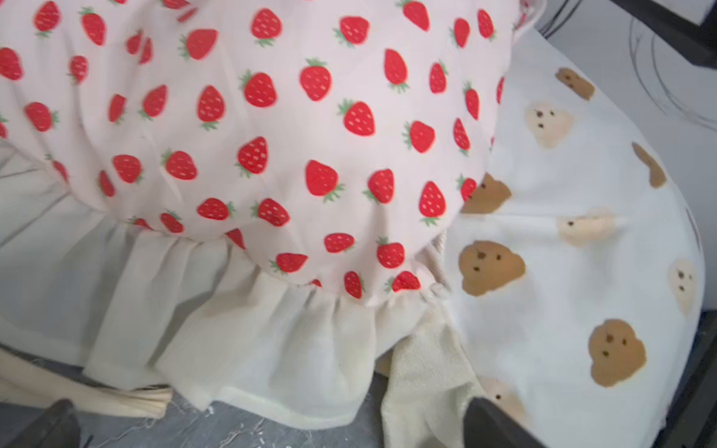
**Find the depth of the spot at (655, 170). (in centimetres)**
33.7

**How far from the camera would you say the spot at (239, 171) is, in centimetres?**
19.6

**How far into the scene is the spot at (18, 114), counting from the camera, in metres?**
0.188

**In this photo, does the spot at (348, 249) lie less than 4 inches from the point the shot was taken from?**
No

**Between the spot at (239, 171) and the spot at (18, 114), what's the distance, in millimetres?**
133

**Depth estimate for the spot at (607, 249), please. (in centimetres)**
30.2

